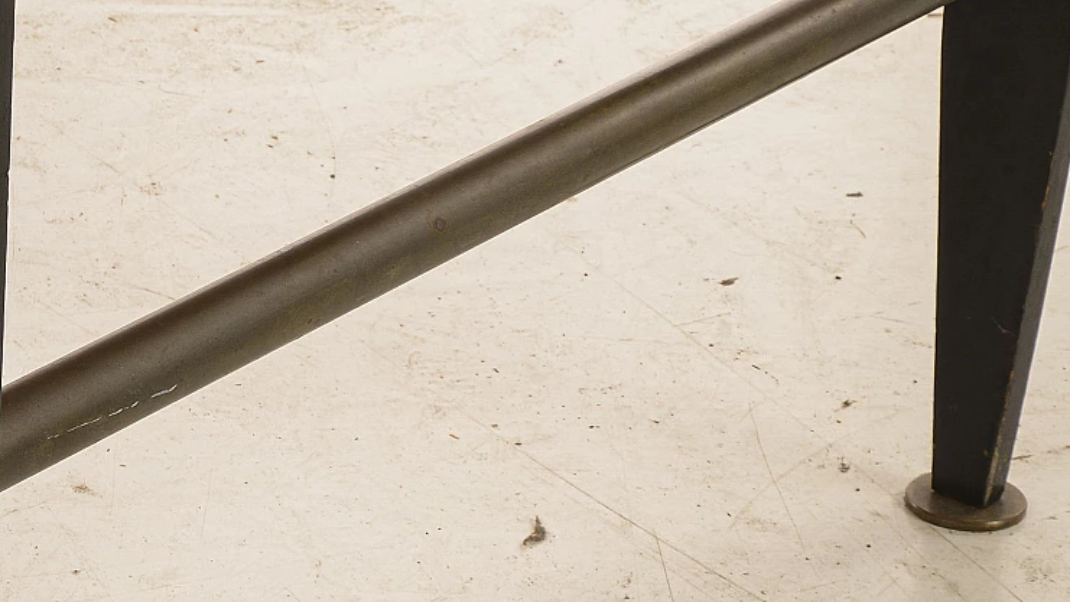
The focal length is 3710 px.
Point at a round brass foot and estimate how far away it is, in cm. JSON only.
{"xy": [965, 510], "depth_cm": 168.7}
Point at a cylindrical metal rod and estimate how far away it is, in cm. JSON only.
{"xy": [494, 191], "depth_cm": 144.6}
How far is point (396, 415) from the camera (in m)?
1.748
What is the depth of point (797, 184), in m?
1.961
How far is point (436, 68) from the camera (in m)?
2.075
